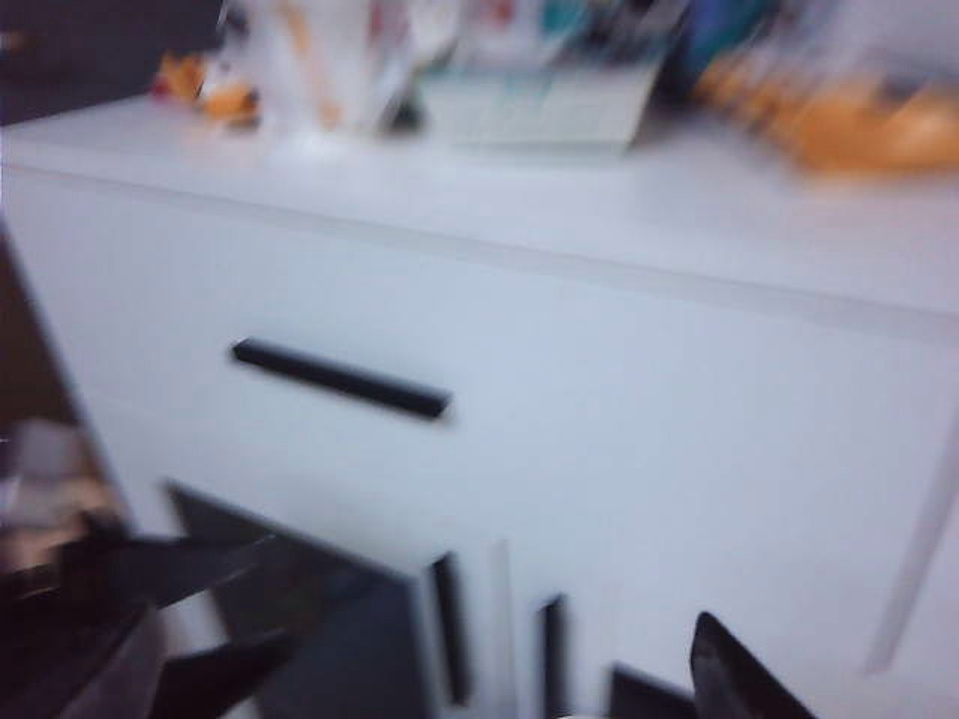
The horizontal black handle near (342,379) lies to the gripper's left.
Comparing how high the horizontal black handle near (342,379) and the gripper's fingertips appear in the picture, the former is higher.
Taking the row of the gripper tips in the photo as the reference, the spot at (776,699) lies below it.
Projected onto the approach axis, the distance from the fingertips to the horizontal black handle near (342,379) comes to 259 millimetres.
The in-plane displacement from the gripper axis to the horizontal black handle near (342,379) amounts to 79 millimetres left and 131 millimetres down.
